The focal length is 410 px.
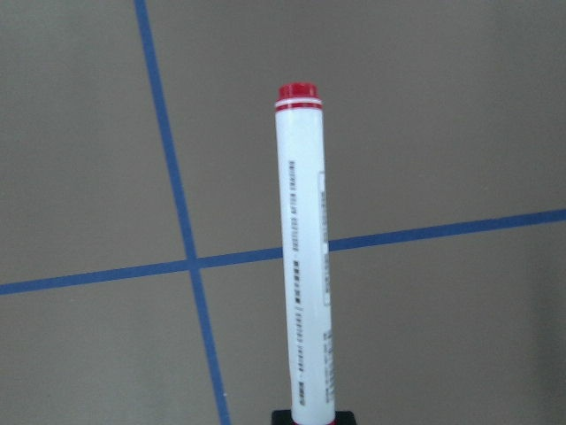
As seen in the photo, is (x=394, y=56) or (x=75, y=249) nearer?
(x=394, y=56)

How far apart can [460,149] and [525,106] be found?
6.3 centimetres

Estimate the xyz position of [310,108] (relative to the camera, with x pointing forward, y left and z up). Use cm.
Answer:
(11.9, -0.8, 3.1)

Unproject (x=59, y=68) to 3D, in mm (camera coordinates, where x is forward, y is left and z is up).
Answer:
(367, 200, 131)

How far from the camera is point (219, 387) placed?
388 millimetres

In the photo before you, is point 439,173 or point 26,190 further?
point 26,190

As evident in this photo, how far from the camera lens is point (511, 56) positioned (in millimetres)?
339

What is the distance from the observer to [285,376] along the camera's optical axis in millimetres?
385

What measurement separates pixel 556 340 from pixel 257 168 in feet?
1.01

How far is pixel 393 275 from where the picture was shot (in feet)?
1.21

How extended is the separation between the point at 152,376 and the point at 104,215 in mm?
163

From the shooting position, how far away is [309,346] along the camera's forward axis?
4.90 inches

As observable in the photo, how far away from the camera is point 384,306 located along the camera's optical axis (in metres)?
0.37

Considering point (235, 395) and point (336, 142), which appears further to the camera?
point (235, 395)

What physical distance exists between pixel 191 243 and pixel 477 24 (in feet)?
1.01

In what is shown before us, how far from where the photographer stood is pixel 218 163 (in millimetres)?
367

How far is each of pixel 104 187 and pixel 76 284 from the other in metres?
0.10

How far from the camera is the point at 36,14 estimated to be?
36.2cm

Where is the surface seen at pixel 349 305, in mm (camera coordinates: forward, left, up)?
(374, -61, -83)

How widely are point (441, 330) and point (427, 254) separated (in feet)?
0.23

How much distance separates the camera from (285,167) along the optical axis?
0.12 meters
